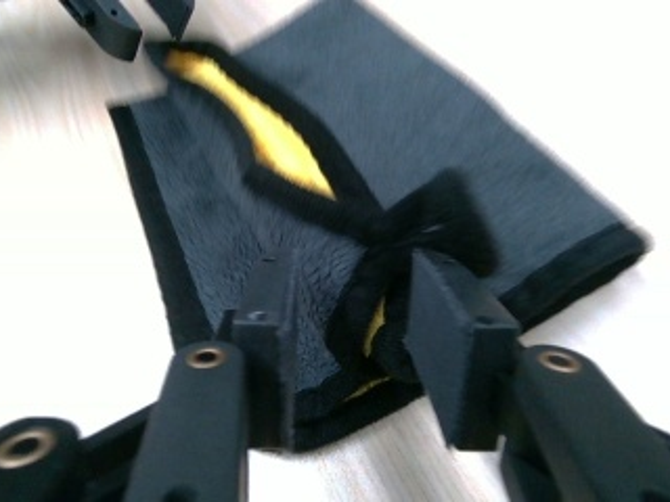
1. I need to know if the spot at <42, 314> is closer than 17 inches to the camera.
Yes.
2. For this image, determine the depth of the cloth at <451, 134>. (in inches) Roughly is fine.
Around 7 inches.
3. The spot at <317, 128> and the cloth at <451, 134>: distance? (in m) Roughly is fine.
Around 0.05 metres.
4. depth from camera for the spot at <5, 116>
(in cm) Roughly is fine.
Around 25 centimetres.
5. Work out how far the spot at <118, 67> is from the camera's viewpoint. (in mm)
Around 262 millimetres.
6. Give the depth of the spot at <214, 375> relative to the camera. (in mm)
Around 66 millimetres.
